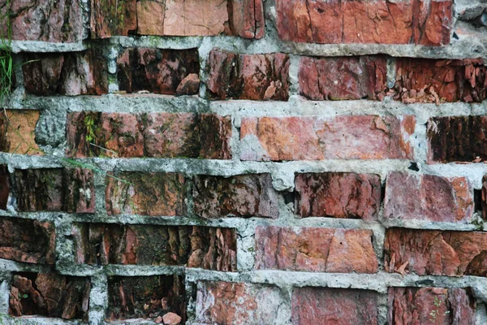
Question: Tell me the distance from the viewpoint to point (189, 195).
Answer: 4.0 feet.

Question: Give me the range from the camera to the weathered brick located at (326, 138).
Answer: 3.9 feet.

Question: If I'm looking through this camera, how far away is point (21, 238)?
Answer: 4.2 feet.

